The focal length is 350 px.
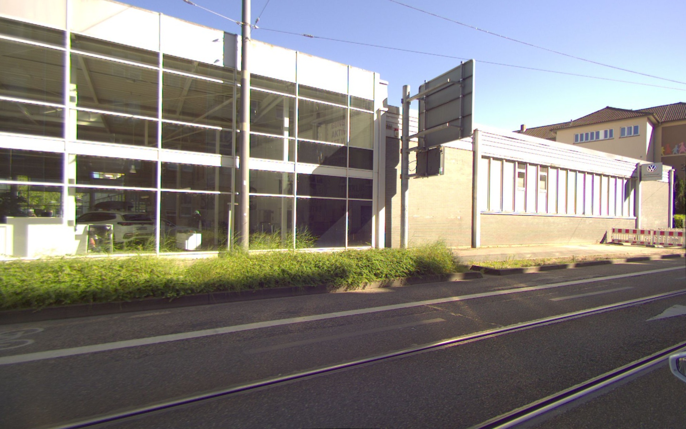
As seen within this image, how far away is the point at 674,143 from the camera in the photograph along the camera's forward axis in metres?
44.4

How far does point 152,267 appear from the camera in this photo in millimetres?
6187

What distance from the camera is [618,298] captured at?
6.80 m

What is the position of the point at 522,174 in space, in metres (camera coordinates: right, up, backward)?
(9.90, 2.29, -19.71)

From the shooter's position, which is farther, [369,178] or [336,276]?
[369,178]

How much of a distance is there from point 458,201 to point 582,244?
8.28m

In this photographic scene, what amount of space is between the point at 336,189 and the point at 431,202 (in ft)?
14.5

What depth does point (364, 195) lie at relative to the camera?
14.9 meters

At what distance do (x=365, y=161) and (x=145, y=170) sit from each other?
27.2 m

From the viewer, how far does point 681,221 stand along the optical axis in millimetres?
27284

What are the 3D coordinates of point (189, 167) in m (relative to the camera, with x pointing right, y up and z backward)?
(-14.19, 4.32, -32.01)

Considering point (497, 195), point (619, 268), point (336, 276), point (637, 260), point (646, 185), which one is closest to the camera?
point (336, 276)

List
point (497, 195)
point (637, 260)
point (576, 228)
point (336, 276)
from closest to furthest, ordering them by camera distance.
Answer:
point (336, 276) < point (637, 260) < point (497, 195) < point (576, 228)

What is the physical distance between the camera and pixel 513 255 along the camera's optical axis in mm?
12855

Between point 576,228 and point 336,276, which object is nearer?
point 336,276

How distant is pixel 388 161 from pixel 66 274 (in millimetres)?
11526

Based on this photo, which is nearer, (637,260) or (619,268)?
(619,268)

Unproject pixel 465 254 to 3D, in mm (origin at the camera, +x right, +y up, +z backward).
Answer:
(4437, -1335, -12998)

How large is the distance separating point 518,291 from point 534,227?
1477 cm

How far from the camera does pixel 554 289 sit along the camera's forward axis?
7570 millimetres

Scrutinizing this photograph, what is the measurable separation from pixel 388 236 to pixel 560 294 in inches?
326

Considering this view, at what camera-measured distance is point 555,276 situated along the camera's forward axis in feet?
31.0

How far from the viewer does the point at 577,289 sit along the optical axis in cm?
760
